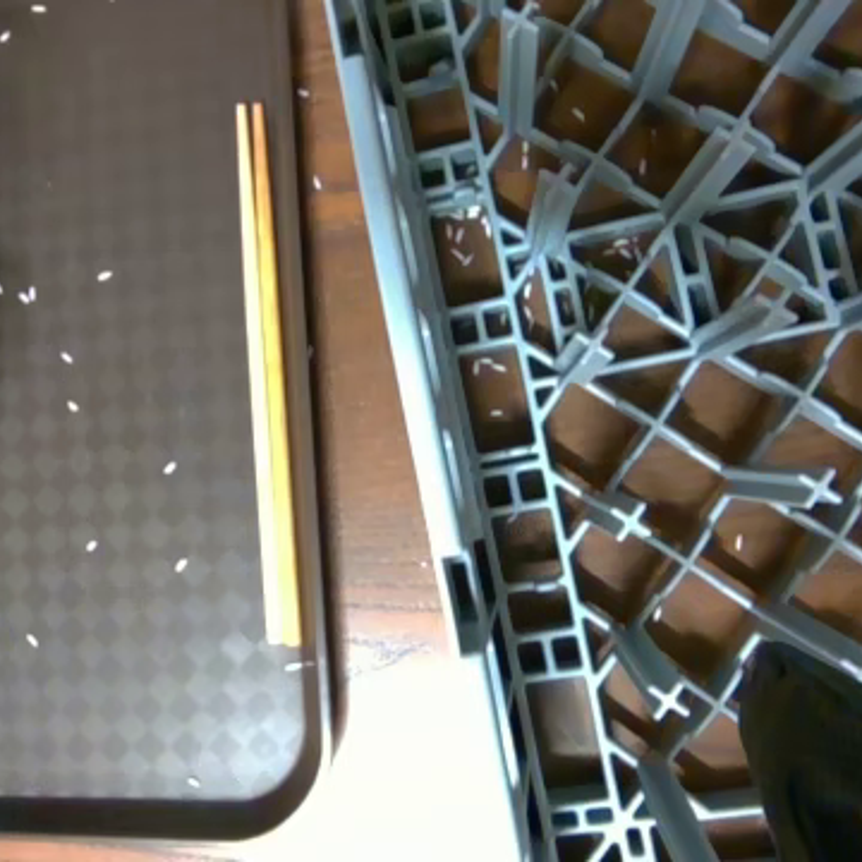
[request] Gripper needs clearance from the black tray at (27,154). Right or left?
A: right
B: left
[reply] A
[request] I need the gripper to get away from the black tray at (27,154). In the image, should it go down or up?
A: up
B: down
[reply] B
